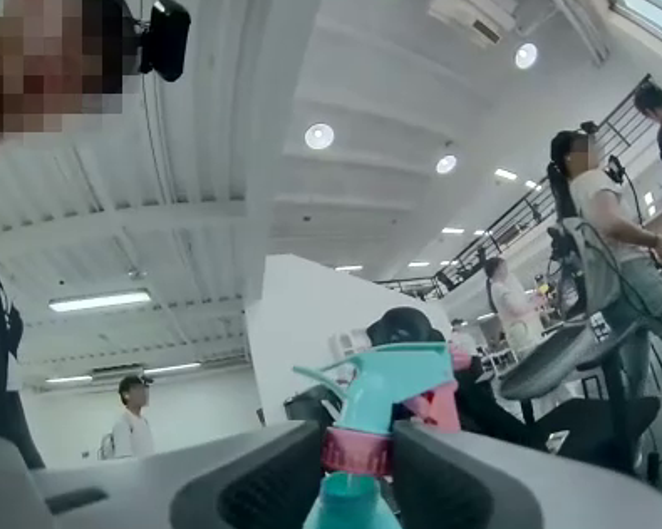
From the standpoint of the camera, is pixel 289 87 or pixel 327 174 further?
pixel 327 174

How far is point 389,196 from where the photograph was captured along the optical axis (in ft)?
21.804

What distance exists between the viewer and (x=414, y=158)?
5.854 meters

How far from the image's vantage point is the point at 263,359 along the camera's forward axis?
3075 mm

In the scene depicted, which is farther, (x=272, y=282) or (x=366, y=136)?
(x=366, y=136)

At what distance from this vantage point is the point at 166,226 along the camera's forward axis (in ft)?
6.602

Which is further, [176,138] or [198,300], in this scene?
[198,300]

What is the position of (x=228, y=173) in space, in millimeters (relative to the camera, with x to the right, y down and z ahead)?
(-800, -722, 1928)

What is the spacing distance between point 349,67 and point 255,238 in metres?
3.715

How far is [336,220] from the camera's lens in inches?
269.55

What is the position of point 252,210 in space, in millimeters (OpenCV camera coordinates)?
(-633, -443, 2033)

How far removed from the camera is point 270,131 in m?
1.509

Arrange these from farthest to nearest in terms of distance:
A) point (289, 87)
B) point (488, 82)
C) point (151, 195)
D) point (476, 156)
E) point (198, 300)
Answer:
point (476, 156) > point (488, 82) > point (198, 300) > point (151, 195) > point (289, 87)

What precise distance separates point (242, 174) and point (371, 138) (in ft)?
13.651

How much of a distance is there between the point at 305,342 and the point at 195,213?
7.727 ft

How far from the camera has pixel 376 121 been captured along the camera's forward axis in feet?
16.228

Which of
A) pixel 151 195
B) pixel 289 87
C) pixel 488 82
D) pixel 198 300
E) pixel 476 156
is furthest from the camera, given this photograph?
pixel 476 156

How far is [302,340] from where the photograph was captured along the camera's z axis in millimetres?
3597

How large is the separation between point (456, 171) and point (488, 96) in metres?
1.957

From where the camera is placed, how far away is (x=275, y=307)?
3693 millimetres

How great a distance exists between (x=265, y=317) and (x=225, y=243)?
129.0cm

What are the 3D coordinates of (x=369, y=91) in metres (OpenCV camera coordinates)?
(0.655, -3.286, 4.379)

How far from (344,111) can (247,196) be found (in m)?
3.791
